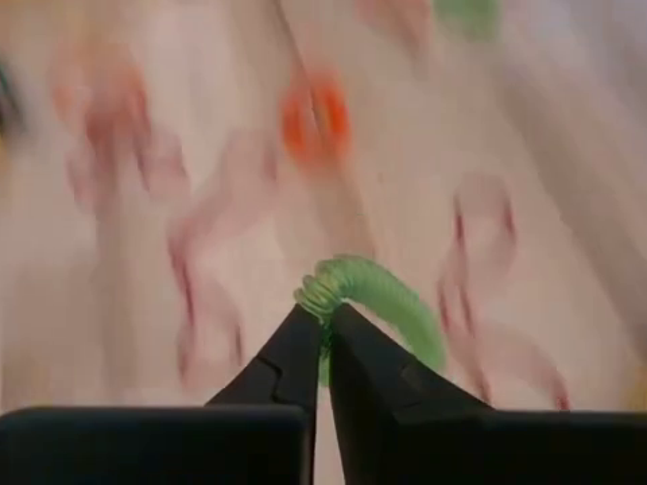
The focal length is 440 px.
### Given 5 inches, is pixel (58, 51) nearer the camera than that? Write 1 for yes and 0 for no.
0

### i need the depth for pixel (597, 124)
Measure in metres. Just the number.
0.288

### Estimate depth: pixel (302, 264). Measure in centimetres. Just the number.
22.6

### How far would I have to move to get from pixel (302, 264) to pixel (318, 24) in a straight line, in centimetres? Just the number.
18.4

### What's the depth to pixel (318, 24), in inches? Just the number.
12.1

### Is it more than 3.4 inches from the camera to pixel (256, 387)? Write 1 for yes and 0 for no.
0

